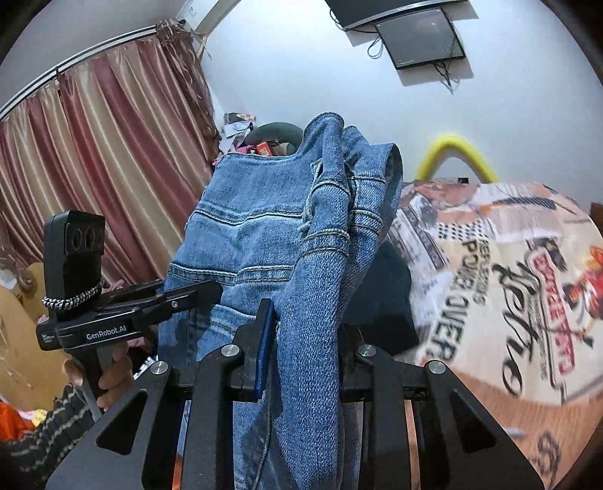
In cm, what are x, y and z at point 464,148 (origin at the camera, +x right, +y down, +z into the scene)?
(90.4, -54.1, 91.8)

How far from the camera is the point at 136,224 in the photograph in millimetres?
1304

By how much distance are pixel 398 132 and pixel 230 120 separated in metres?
1.31

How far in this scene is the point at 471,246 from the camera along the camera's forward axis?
1.323ft

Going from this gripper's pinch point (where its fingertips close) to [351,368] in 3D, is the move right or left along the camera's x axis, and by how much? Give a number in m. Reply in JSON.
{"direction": "right", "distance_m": 0.019}

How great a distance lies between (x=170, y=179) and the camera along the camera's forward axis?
146.6 cm

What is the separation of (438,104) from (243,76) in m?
1.40

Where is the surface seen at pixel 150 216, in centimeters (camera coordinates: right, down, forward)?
(-99.1, -23.0, 137.9)

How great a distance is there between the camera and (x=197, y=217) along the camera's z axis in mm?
203

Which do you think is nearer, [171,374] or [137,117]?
[171,374]

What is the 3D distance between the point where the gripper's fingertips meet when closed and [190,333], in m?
0.10

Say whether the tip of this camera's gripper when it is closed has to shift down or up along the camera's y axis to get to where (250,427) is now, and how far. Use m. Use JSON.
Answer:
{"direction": "down", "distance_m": 0.055}

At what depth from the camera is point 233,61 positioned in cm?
135.0

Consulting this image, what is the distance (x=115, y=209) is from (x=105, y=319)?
1.60 metres

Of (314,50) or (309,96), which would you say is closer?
(314,50)

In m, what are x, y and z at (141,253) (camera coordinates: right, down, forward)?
(-1.047, 0.026, 1.344)

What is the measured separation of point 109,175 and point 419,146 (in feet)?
6.38

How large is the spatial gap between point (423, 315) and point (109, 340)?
0.38 meters

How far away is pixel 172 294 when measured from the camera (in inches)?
6.17

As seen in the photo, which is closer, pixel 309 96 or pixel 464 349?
pixel 464 349

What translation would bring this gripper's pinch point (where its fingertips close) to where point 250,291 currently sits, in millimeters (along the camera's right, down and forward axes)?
(-31, -9, 22)

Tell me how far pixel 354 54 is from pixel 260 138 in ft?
2.78

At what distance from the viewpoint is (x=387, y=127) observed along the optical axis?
1137mm

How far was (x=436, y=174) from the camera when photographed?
112.4 cm

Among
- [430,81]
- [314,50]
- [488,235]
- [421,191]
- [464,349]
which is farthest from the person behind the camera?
[314,50]

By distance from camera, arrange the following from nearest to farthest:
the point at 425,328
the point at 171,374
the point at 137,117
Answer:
the point at 171,374
the point at 425,328
the point at 137,117

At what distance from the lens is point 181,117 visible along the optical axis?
1.51 metres
